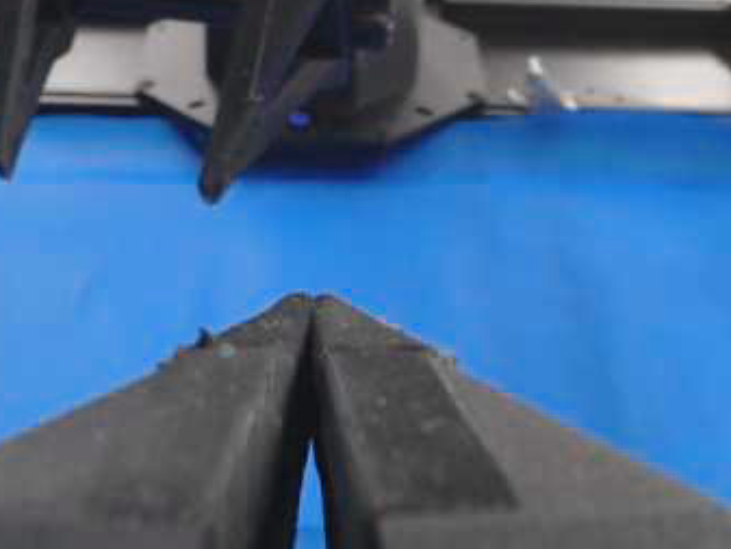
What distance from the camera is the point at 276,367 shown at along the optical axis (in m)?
0.099

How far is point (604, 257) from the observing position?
662 mm

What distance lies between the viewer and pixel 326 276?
627 millimetres

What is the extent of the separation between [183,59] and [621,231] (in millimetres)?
257

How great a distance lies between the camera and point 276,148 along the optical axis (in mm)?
721

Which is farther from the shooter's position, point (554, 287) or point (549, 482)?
point (554, 287)

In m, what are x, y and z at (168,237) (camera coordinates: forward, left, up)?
(0.645, 0.093, 0.017)

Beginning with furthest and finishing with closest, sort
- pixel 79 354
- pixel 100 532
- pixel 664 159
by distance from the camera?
pixel 664 159 > pixel 79 354 > pixel 100 532

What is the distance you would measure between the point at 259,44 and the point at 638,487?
321 mm

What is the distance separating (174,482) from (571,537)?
0.021 meters

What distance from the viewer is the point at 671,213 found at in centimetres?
70.0

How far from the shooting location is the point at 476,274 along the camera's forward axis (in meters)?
0.642

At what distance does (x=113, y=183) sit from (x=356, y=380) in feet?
1.981

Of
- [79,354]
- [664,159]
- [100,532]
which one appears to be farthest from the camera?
[664,159]

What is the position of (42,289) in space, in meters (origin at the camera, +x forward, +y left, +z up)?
(0.604, 0.143, -0.007)

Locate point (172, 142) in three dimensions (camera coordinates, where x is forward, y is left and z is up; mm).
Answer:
(720, 101, 69)

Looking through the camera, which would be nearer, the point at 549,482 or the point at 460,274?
the point at 549,482

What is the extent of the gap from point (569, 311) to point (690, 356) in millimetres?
56

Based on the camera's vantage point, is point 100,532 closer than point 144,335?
Yes

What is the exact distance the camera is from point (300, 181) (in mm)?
697

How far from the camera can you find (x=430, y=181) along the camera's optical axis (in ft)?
2.314

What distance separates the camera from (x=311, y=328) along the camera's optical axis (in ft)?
0.385
